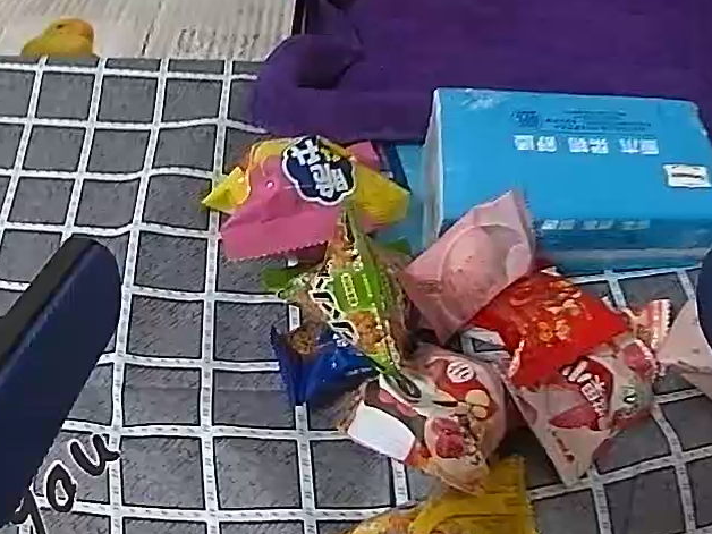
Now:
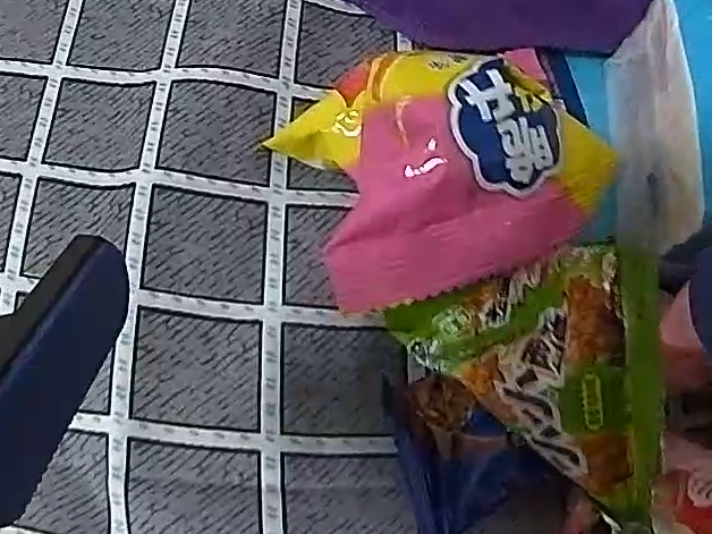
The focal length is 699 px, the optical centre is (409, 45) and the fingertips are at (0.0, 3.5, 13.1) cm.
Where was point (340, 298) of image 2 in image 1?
[248, 286]
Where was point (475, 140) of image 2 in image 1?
[297, 174]
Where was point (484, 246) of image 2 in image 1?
[306, 230]
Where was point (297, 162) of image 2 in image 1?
[223, 213]
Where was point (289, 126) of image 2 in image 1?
[215, 191]
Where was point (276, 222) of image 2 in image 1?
[212, 249]
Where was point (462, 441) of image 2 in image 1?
[313, 351]
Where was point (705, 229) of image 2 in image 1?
[444, 224]
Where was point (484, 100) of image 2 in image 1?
[302, 154]
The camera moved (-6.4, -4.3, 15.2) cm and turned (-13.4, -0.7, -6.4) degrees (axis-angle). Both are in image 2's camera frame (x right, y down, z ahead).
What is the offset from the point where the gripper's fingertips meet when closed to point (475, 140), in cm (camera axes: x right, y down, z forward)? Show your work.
In image 1: (297, 174)
Lens distortion: small
With the camera's turn undone = (297, 174) rotated by (13.4, 0.7, 6.4) degrees = (303, -3)
Shift in x = 303 − 475 = -172 px
Pixels from centre = 303 − 409 = -106 px
Depth = (focal length × move right − pixels from centre × move ahead) ÷ shift = (699 × (-6.4) − (-106) × 15.2) ÷ (-172) = (-4473.6 − (-1611.2)) ÷ (-172) = -2862.4 ÷ (-172) = 16.6 cm
Right of the camera = (x − centre x) × depth ÷ focal length = (475 − 409) × 16.6 ÷ 699 = 1.6 cm
Down from the camera = (y − centre y) × depth ÷ focal length = (140 − 45) × 16.6 ÷ 699 = 2.3 cm
From the fingertips = (right, down, depth) − fingertips = (1.6, 2.3, 16.6) − (0.0, 3.5, 13.1) = (1.6, -1.2, 3.5) cm
Is that point where the fingertips would close? no
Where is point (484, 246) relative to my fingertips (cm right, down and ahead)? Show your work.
In image 1: (306, 230)
Lens distortion: small
With the camera's turn undone = (306, 230) rotated by (13.4, 0.7, 6.4) degrees = (307, 51)
Shift in y = 51 − 246 = -195 px
Pixels from centre = 51 − 45 = 6 px
Depth = (focal length × move down − pixels from centre × move ahead) ÷ shift = (699 × (-4.3) − 6 × 15.2) ÷ (-195) = (-3005.7 − 91.2) ÷ (-195) = -3096.9 ÷ (-195) = 15.9 cm
Right of the camera ≈ 1.8 cm
Down from the camera ≈ 4.7 cm
From the fingertips = (right, down, depth) − fingertips = (1.8, 4.7, 15.9) − (0.0, 3.5, 13.1) = (1.8, 1.2, 2.8) cm
Is that point where the fingertips would close? no
